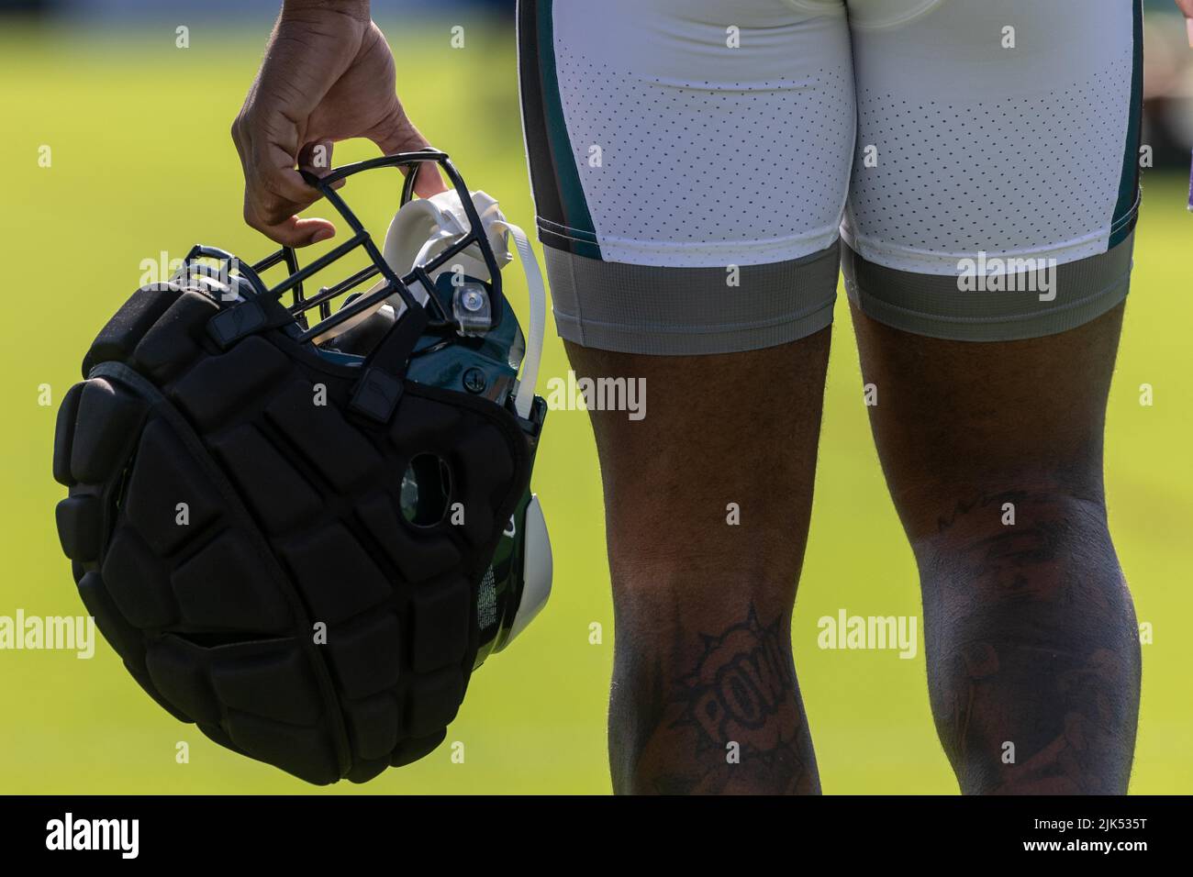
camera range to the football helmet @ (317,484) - 1.3 m
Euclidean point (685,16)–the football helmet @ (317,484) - 0.4 m
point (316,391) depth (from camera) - 1.3 m
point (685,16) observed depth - 1.3 m
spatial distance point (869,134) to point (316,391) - 0.4 m
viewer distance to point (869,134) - 1.4 m
